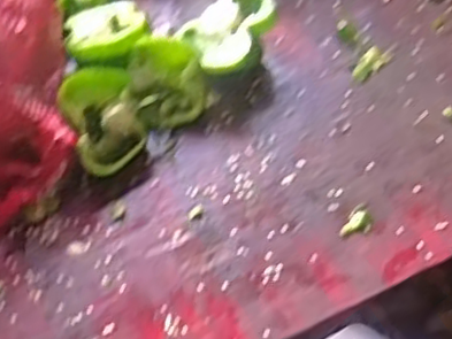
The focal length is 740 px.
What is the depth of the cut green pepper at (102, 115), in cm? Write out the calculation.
Opposite edges: (84, 67), (118, 172)
Physical size ≈ 9.6 cm
Size in pixels = sqrt((118 - 84)^2 + (172 - 67)^2) = 110 px
Depth = focal length * physical size / size in pixels = 740 * 9.6 / 110 = 64.6 cm
